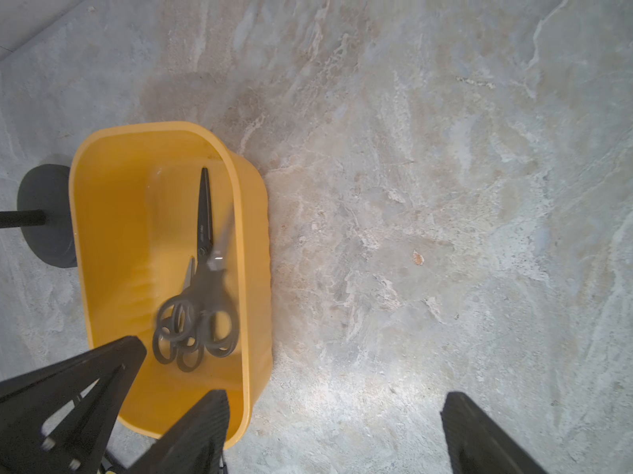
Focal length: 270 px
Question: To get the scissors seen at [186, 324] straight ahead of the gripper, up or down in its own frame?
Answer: Down

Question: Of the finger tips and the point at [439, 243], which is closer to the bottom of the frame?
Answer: The finger tips

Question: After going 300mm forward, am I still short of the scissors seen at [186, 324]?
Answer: No

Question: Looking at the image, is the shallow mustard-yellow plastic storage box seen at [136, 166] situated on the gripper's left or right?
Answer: Left

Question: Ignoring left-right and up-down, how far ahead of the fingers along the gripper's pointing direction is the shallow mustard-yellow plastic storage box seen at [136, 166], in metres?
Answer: 0.200m

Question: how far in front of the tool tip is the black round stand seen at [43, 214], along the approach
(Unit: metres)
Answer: 0.225m

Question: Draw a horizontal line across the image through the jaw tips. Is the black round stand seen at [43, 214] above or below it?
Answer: Above

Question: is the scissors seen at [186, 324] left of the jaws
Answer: Yes

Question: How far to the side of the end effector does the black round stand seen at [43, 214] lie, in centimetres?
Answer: 33.5cm left

